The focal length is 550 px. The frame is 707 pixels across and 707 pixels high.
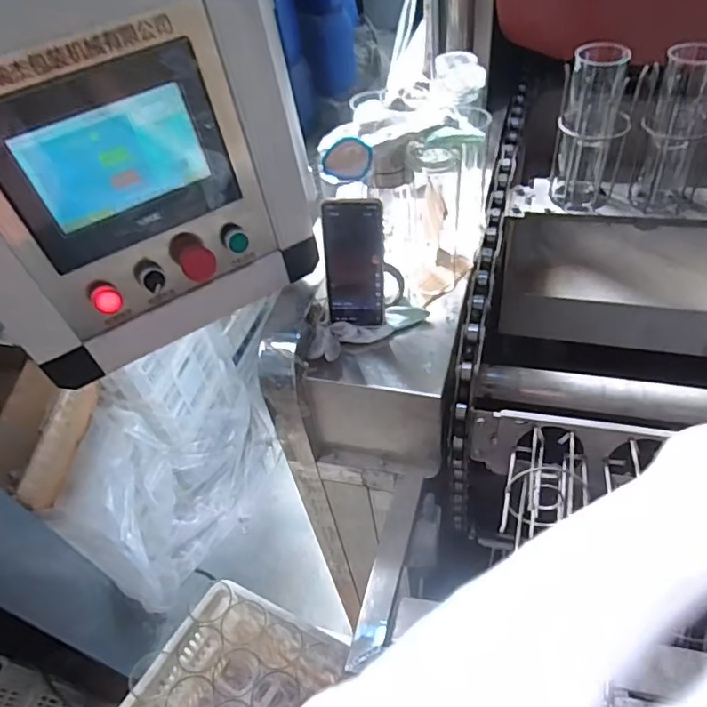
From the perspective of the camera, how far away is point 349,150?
0.73 meters

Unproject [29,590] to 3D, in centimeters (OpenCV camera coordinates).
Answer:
(-64.9, 48.6, 109.3)

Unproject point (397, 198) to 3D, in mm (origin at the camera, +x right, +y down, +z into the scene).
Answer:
(74, -230, 915)

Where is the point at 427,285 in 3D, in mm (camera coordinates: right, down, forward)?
(115, -93, 841)

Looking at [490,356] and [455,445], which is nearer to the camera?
[455,445]

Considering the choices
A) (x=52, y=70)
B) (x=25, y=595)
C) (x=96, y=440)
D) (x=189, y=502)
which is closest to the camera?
(x=52, y=70)

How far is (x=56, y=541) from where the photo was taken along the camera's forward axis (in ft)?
3.82

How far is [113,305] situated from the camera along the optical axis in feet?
2.08

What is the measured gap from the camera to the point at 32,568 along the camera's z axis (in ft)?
3.63

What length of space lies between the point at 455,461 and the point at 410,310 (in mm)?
223

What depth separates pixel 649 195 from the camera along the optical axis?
81.8cm

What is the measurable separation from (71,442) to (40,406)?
0.13 metres

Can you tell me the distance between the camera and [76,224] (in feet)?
1.92

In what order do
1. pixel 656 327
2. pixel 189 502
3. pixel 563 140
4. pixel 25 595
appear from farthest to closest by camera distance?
pixel 189 502 > pixel 25 595 > pixel 656 327 > pixel 563 140

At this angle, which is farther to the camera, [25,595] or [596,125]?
[25,595]

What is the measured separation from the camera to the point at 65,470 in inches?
56.99

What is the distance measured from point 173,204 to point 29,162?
131mm

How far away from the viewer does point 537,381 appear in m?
0.80

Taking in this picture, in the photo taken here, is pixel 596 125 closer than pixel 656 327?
Yes

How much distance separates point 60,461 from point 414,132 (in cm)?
119.3

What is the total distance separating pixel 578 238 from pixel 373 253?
21.94 inches

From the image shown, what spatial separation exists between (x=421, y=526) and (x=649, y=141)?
0.61 meters

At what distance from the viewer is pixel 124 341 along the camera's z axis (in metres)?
0.67
